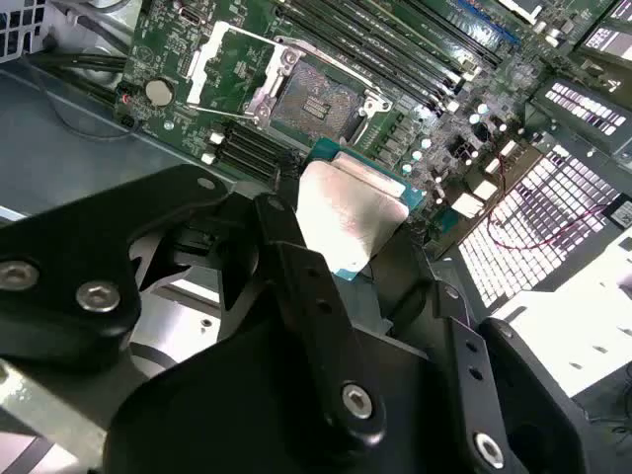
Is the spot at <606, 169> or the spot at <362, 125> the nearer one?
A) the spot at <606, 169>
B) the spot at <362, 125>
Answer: A
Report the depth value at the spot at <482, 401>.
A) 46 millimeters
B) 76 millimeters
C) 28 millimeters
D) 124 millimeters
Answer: B
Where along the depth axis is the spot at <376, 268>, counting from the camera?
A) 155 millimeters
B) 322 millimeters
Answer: A
